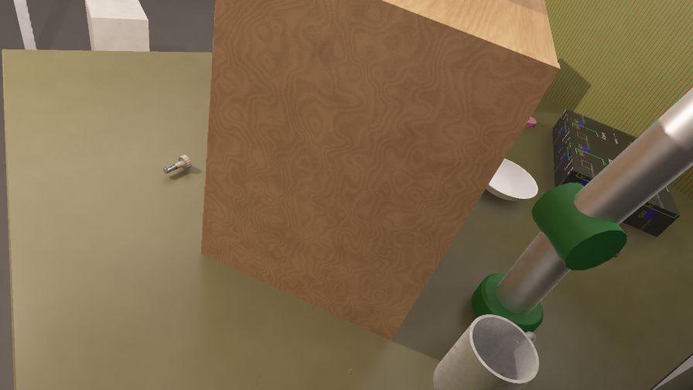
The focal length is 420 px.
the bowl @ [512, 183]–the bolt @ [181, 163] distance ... 22.2 inches.
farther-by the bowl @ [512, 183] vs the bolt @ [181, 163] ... 7.8 inches.
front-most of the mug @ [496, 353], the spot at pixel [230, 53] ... The spot at pixel [230, 53].
